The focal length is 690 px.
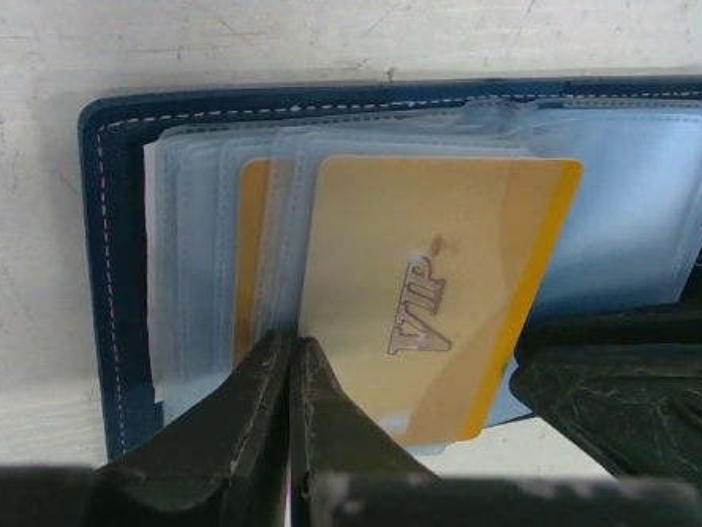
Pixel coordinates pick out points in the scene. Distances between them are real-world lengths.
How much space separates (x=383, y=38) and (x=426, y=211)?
0.035 metres

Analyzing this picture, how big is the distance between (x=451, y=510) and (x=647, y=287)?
0.172 m

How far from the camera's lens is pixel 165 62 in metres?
0.118

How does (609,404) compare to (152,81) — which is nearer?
(152,81)

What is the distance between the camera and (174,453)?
80mm

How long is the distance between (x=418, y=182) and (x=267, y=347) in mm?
44

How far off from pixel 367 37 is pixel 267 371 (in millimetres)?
65

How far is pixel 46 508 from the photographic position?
1.21 inches

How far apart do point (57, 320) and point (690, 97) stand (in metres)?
0.154

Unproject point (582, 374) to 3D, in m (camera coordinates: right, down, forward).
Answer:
(0.054, 0.026, 0.162)

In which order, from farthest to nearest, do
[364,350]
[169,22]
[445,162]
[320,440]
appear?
1. [364,350]
2. [445,162]
3. [169,22]
4. [320,440]

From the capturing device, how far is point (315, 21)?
12.5 cm

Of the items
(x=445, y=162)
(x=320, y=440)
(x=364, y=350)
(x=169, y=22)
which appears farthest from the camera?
(x=364, y=350)

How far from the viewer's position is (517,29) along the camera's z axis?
0.142 metres

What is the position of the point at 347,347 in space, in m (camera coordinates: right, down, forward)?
(-0.001, 0.019, 0.155)

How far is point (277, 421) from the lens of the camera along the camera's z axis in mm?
100

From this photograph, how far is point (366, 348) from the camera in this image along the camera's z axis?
0.157 meters

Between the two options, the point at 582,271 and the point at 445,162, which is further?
the point at 582,271

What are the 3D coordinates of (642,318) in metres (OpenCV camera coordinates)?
(0.072, 0.014, 0.174)

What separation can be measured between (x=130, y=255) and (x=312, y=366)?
0.043 metres

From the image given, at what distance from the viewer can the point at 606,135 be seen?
0.521 ft

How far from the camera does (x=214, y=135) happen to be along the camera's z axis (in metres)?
0.123

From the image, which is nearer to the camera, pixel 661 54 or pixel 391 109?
pixel 391 109
